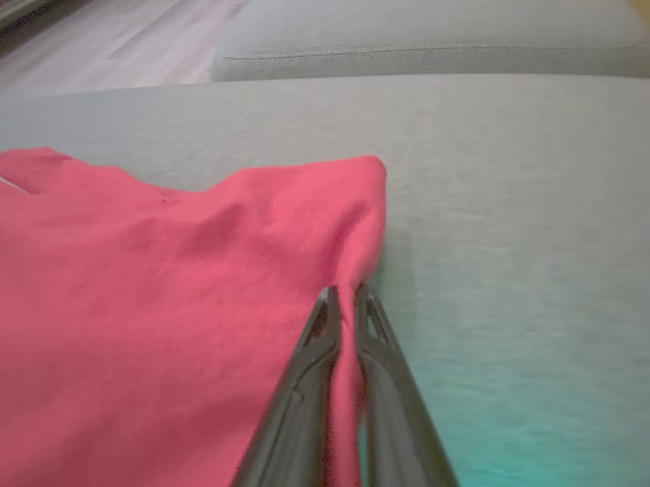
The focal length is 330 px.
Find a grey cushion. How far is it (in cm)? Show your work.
Pixel: (292, 38)
Endpoints: (222, 40), (649, 36)
Size in the image = √((649 − 222)² + (40 − 36)²) = 427 px
Actual size ≈ 50.6 cm
Depth = focal length × actual size ÷ size in the image = 330 × 50.6 ÷ 427 = 39.1 cm
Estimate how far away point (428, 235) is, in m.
0.14
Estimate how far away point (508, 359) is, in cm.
10.7
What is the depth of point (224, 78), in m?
0.42
